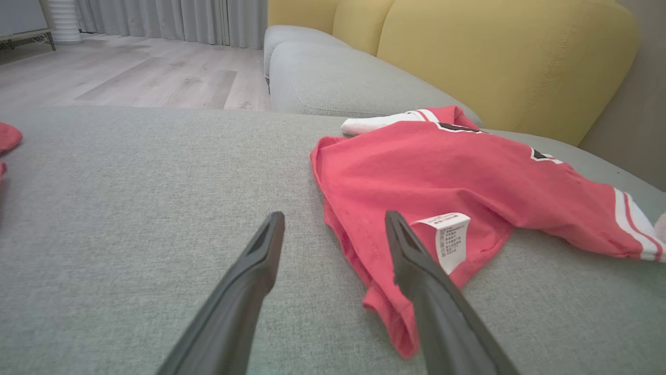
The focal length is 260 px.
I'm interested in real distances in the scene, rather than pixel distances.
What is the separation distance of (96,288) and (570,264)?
33.0cm

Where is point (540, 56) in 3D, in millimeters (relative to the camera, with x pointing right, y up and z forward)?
(517, 357, 609)

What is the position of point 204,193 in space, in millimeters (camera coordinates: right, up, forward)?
(-101, 5, 199)

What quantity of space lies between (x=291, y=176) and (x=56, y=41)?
323.1 cm

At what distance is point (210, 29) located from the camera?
9.398 ft

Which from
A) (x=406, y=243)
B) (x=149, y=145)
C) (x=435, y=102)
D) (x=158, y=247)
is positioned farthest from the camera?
(x=435, y=102)

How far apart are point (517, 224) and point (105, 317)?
0.904 ft

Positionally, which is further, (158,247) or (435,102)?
(435,102)

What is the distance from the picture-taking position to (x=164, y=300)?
0.13 m

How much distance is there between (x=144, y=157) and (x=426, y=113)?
0.28 meters

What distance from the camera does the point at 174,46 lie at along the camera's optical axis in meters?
2.53

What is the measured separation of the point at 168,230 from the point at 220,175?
68 millimetres

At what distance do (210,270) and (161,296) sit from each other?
0.089 ft

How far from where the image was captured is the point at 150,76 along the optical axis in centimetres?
162.4

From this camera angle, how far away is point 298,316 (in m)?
0.14

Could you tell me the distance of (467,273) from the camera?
168mm

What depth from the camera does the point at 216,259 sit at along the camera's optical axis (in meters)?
0.15

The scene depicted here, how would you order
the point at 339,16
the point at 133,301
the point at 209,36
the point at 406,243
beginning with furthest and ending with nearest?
the point at 209,36 > the point at 339,16 > the point at 133,301 > the point at 406,243

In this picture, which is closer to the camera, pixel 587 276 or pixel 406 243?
pixel 406 243

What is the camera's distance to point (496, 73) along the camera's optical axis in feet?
2.37

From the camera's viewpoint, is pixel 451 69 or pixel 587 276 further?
pixel 451 69

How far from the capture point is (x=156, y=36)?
2.80 metres

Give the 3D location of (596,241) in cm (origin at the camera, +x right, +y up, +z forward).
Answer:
(21.2, -3.4, 19.5)
